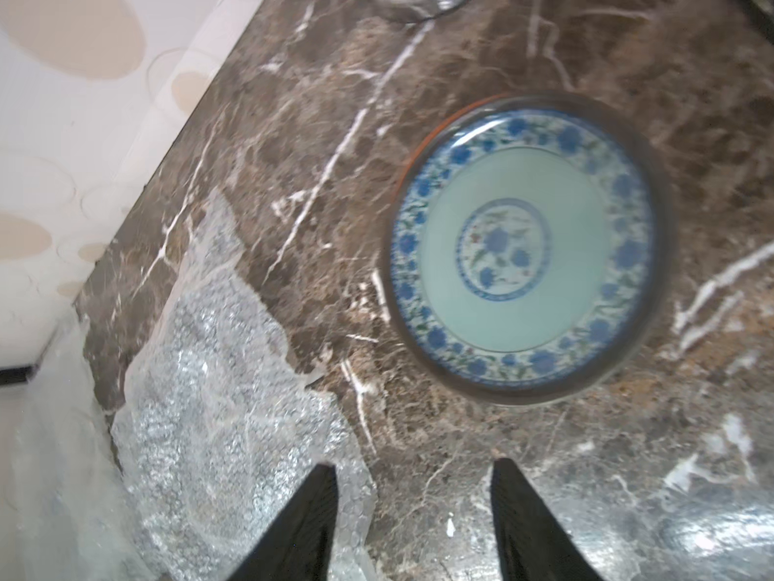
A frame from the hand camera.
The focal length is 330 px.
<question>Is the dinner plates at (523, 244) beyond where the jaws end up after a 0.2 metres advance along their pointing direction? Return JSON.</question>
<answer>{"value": false}</answer>
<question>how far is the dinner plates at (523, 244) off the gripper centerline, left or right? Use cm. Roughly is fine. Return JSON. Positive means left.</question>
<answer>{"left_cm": -6}</answer>
